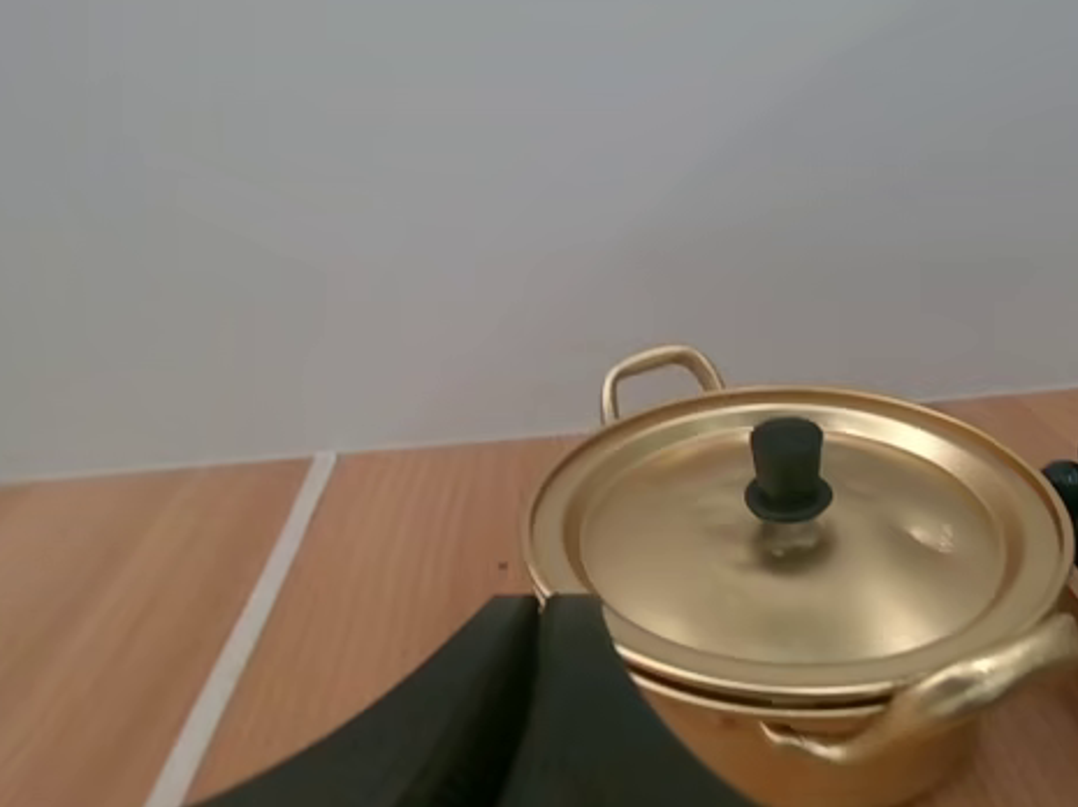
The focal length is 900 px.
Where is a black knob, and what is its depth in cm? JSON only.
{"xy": [787, 495], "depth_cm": 28.0}
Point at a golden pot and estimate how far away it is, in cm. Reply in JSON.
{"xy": [821, 631], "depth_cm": 24.1}
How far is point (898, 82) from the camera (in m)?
0.426
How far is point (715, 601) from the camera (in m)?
0.254
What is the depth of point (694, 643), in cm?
24.2
